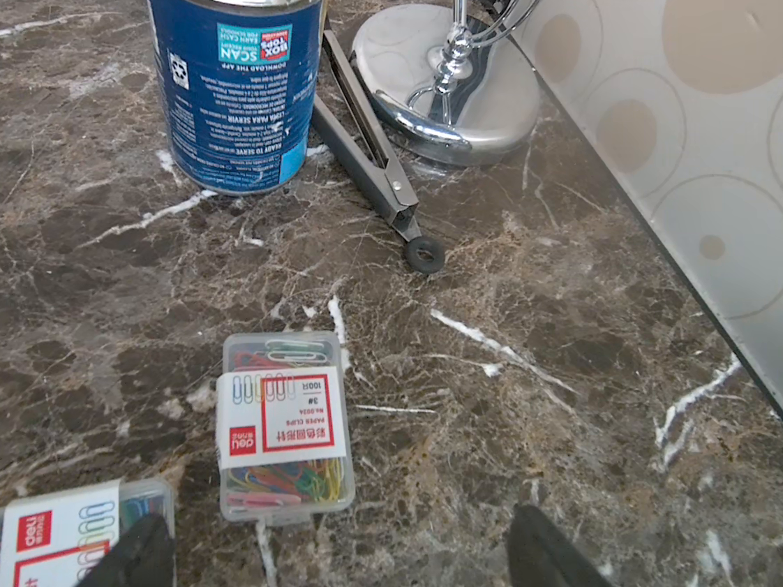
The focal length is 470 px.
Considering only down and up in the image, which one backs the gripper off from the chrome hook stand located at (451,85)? Down
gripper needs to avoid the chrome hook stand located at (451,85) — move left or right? Left
